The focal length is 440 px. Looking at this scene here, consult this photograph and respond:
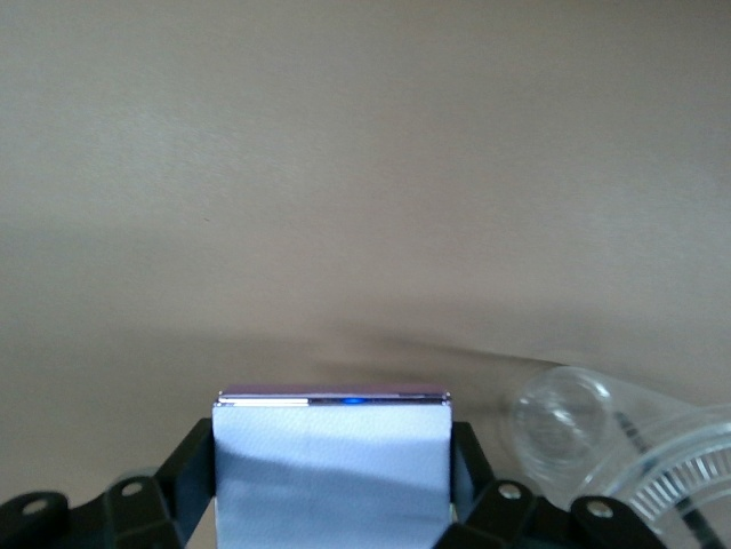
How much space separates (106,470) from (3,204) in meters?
0.15

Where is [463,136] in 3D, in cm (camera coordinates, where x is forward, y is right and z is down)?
(23.2, 5.0, -7.3)

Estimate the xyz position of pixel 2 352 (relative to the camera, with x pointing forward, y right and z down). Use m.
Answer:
(0.240, -0.200, 0.042)

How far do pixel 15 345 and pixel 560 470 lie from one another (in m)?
0.31

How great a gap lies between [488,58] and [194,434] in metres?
0.22

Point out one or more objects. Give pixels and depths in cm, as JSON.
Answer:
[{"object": "phone", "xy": [330, 463], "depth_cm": 13.7}]

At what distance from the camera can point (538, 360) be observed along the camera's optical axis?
243 millimetres

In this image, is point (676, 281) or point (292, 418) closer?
point (292, 418)

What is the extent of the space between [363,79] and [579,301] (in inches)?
6.53

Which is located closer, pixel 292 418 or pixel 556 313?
pixel 292 418

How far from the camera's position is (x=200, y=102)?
0.752 feet

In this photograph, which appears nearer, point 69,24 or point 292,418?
point 292,418

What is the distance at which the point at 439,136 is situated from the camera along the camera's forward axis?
0.762 feet

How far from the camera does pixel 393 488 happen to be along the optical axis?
5.42 inches

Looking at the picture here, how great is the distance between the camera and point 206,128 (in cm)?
23.0

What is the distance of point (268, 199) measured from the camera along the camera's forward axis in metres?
0.23

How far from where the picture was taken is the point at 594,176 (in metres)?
0.23

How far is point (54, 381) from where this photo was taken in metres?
0.24
